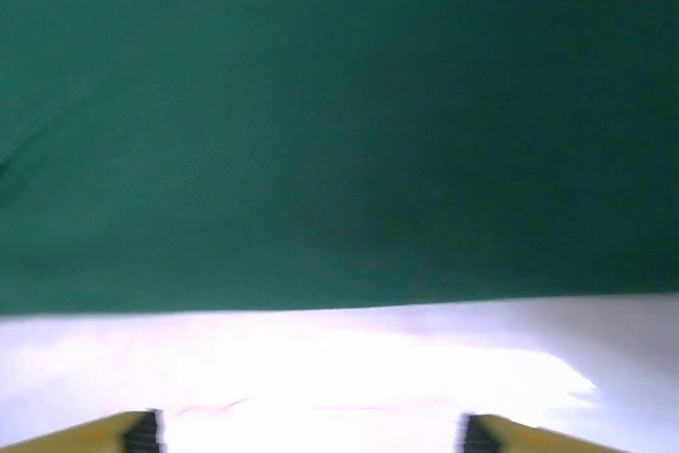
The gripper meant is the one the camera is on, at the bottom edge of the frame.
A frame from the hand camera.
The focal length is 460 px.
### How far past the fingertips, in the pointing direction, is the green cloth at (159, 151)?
3.7 inches.

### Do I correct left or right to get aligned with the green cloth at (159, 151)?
Left.

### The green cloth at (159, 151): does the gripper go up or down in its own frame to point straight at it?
Up.

